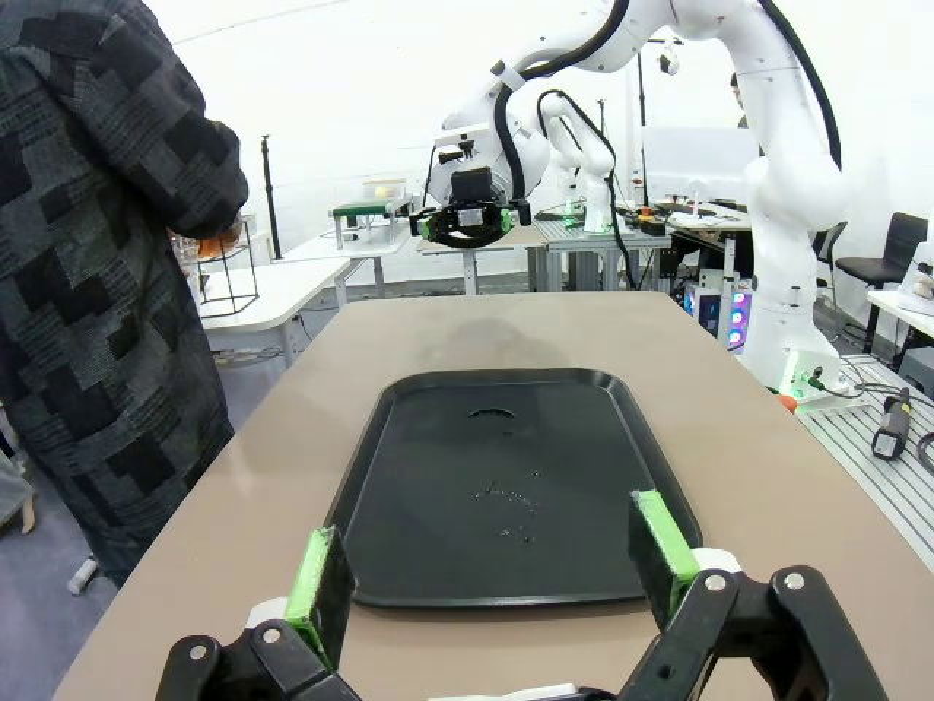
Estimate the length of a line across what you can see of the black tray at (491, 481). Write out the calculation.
Real size: about 26.6 cm
Edges: (339, 494), (676, 482)
Apparent size = sqrt((676 - 339)^2 + (494 - 482)^2) = 337 px
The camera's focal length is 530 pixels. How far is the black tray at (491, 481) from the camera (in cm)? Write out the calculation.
Distance from the camera = focal length * real size / apparent size = 530 * 26.6 / 337 = 41.8 cm
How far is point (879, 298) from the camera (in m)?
0.94
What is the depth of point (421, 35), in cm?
300.8
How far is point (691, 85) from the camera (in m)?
2.95
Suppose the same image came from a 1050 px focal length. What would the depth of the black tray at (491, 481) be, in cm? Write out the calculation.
Distance from the camera = focal length * real size / apparent size = 1050 * 26.6 / 337 = 82.9 cm
